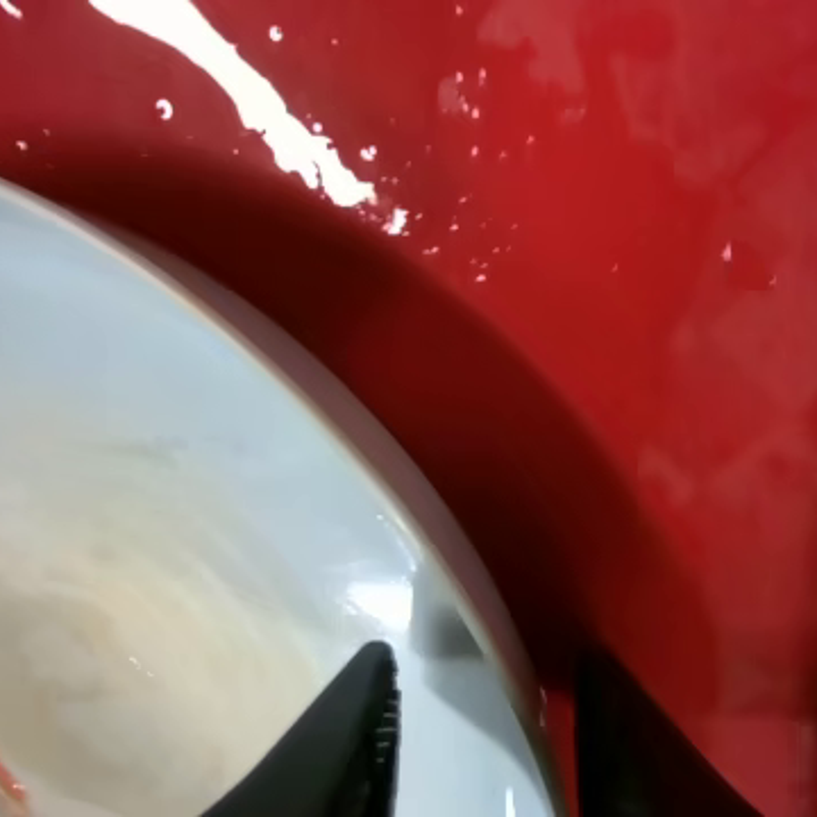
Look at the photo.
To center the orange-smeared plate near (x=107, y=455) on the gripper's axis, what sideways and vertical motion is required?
Roughly 2.0 inches left and 0.9 inches up.
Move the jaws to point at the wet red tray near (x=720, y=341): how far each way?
Correction is 1.0 inches right and 1.8 inches up.
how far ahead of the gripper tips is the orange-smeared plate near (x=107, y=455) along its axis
Something like 0.6 inches.
